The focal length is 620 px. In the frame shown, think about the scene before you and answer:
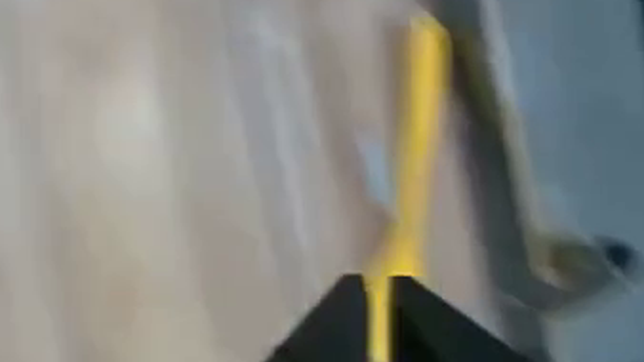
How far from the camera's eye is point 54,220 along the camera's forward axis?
0.937 feet

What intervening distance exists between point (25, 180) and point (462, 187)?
0.246 metres

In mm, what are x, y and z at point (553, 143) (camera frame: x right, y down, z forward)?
(161, -26, 429)

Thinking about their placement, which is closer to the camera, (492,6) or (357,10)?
(357,10)

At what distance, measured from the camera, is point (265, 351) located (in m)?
0.324

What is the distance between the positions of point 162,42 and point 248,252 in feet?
0.378

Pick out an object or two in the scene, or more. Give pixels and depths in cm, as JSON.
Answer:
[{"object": "yellow spoon", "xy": [414, 153], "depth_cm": 37.3}]

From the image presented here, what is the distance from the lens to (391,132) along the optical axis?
1.207 ft

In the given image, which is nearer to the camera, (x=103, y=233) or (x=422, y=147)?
(x=103, y=233)

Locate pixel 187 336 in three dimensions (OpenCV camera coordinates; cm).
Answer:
(-6.7, 7.8, 30.7)

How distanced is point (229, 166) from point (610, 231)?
0.288 meters

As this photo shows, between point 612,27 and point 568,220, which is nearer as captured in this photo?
point 568,220

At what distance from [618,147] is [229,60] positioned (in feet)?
1.060

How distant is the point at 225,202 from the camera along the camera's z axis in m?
0.321

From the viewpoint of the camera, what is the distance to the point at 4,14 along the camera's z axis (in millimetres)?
284

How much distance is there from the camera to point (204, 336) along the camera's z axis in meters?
0.311

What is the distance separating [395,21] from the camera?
375 mm

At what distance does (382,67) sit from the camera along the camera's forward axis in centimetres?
36.9
